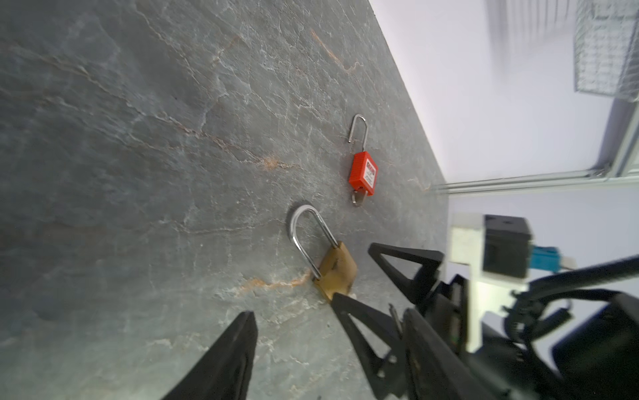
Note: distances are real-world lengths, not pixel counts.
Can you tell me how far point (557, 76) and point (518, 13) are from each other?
168mm

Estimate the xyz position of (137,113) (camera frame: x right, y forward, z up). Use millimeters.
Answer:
(-113, 135, 47)

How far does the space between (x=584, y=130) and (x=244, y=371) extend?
820 millimetres

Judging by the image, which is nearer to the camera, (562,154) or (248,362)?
(248,362)

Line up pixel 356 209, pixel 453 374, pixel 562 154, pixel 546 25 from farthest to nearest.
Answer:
pixel 562 154
pixel 546 25
pixel 356 209
pixel 453 374

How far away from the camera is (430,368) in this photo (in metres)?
0.070

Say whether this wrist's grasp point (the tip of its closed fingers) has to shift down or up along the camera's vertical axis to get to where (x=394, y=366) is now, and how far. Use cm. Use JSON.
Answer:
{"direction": "down", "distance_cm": 6.3}

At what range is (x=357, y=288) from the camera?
306mm

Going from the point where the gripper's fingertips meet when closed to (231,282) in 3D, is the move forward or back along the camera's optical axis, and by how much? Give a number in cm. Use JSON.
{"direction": "forward", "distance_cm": 7.9}

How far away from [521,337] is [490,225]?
10.2 cm

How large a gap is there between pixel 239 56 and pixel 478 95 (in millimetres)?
558

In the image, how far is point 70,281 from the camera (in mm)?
110

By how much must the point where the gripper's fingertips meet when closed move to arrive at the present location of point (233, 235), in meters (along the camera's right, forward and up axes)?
(-0.070, 0.082, 0.022)

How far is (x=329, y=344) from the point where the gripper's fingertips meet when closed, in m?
0.191

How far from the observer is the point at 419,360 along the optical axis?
78mm

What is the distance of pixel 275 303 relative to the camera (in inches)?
7.97

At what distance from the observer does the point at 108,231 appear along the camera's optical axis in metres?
0.122

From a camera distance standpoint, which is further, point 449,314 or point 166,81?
point 449,314

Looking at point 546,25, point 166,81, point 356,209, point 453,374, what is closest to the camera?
point 453,374

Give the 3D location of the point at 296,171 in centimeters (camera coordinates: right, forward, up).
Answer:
(-2.8, 23.3, 2.5)

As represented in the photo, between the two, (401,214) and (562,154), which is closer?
(401,214)

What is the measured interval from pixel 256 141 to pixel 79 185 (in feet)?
0.372

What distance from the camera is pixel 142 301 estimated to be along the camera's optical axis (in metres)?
0.131

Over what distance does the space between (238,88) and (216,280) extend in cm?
14.3

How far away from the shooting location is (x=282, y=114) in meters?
0.223

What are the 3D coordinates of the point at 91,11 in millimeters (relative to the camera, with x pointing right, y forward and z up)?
(-127, 123, 94)

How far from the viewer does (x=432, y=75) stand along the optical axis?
0.510m
